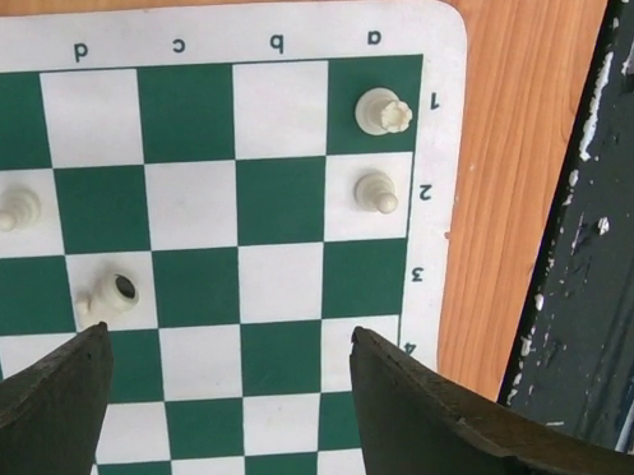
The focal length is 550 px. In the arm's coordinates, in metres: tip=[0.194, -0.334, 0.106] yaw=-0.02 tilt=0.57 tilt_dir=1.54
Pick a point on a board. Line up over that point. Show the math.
Board: pixel (163, 115)
Going straight down, the gripper lands at: (229, 244)
Gap right in the picture ≈ -0.027 m
Gap up in the picture ≈ 0.053 m
Picture right, in the arm's axes = (cos(yaw), sin(yaw)) = (cos(-0.02), sin(-0.02)) = (1.000, -0.020)
Picture up, in the arm's axes = (-sin(yaw), cos(yaw)) = (0.020, 1.000)
Move = gap right * picture right + gap up * picture up = -0.027 * (1.000, -0.020) + 0.053 * (0.020, 1.000) = (-0.026, 0.054) m
Goal = tip + move = (0.194, -0.334) + (-0.026, 0.054) = (0.168, -0.280) m
Distance to move = sqrt((-0.026)^2 + 0.054^2) = 0.060 m
Lined up to begin with (within 0.02 m)? 0.060 >= 0.02, so no
